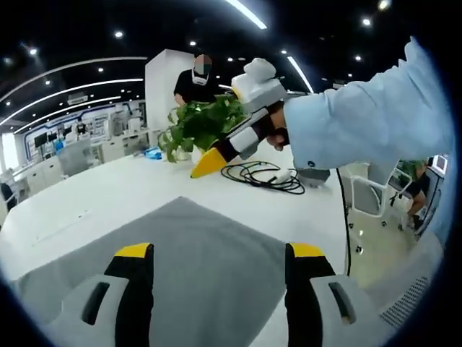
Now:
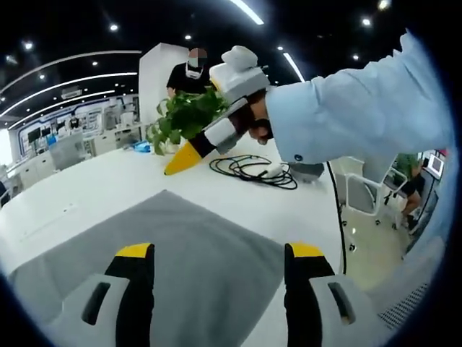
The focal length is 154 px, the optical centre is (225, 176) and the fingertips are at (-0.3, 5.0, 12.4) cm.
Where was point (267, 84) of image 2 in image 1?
[284, 94]
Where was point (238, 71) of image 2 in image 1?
[259, 82]
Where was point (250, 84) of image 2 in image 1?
[269, 95]
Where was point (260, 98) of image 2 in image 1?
[278, 109]
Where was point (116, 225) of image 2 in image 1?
[135, 230]
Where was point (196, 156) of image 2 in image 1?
[222, 161]
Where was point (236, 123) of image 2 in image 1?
[258, 131]
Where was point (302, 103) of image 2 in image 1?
[316, 114]
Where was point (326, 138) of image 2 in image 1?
[336, 146]
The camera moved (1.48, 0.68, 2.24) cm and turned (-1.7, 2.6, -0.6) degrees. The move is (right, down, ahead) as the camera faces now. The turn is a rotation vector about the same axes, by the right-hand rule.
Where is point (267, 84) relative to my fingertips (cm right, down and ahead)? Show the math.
Same point in image 1: (284, 94)
Lens distortion: too large to triangulate
Depth by eye ≈ 17.7 cm
Right of the camera ≈ 5.7 cm
Down from the camera ≈ -12.7 cm
From the fingertips = (right, down, depth) − fingertips = (5.7, -12.7, 17.7) − (-0.3, 5.0, 12.4) = (6.0, -17.7, 5.3) cm
Between the fingers? no
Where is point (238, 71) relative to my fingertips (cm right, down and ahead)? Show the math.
Same point in image 1: (259, 82)
Lens distortion: too large to triangulate
Depth by eye ≈ 16.8 cm
Right of the camera ≈ 1.7 cm
Down from the camera ≈ -14.0 cm
From the fingertips = (right, down, depth) − fingertips = (1.7, -14.0, 16.8) − (-0.3, 5.0, 12.4) = (2.0, -19.0, 4.4) cm
Between the fingers? no
